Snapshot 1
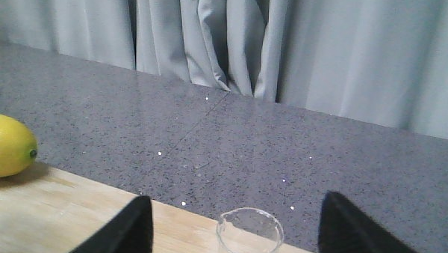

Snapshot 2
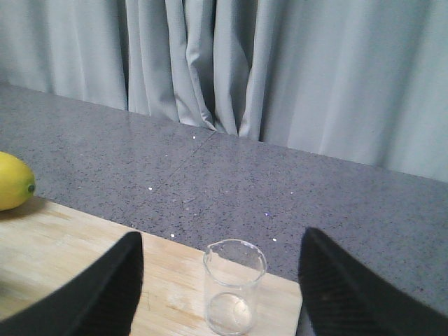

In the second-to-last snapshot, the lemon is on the left.
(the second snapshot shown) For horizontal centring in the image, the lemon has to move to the right.
